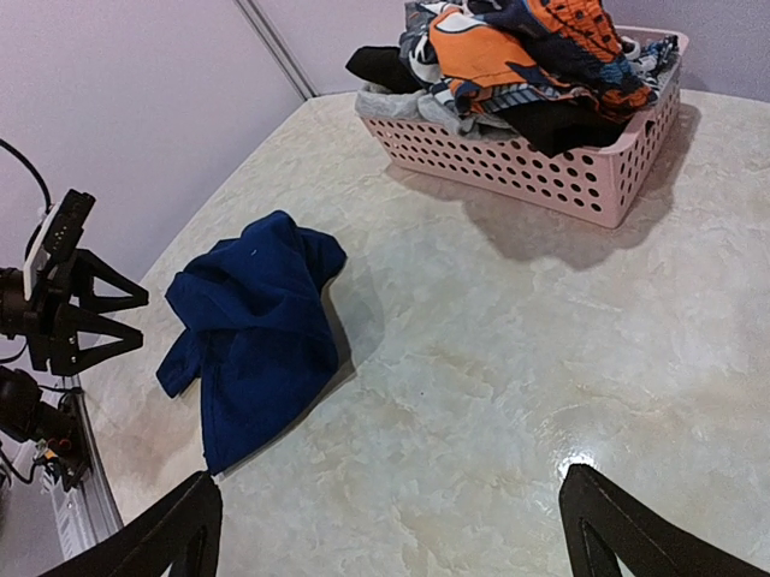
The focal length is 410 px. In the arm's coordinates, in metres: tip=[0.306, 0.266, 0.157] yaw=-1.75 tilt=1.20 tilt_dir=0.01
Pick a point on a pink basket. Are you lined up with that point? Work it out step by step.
Pink basket: pixel (592, 185)
Going straight down, the gripper lands at: (508, 538)
Offset right in the image ≈ 0.112 m
Offset up in the image ≈ 0.199 m
Image right, in the arm's axes = (cos(yaw), sin(yaw)) = (cos(-1.75), sin(-1.75)) = (-0.178, -0.984)
Image up, in the arm's axes = (-sin(yaw), cos(yaw)) = (0.984, -0.178)
Move = offset right * image right + offset up * image up = 0.112 * (-0.178, -0.984) + 0.199 * (0.984, -0.178) = (0.176, -0.146) m
Goal = tip + move = (0.306, 0.266) + (0.176, -0.146) = (0.482, 0.120) m
Length of the move = sqrt(0.176^2 + (-0.146)^2) = 0.229 m
Lined up (within 0.02 m)? 0.229 >= 0.02, so no
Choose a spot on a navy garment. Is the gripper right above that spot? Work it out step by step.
Navy garment: pixel (258, 343)
Going straight down, the gripper lands at: (508, 538)
Offset right in the image ≈ -0.168 m
Offset up in the image ≈ 0.160 m
Image right, in the arm's axes = (cos(yaw), sin(yaw)) = (cos(-1.75), sin(-1.75)) = (-0.178, -0.984)
Image up, in the arm's axes = (-sin(yaw), cos(yaw)) = (0.984, -0.178)
Move = offset right * image right + offset up * image up = -0.168 * (-0.178, -0.984) + 0.160 * (0.984, -0.178) = (0.187, 0.137) m
Goal = tip + move = (0.306, 0.266) + (0.187, 0.137) = (0.493, 0.403) m
Length of the move = sqrt(0.187^2 + 0.137^2) = 0.232 m
Lined up (within 0.02 m)? 0.232 >= 0.02, so no
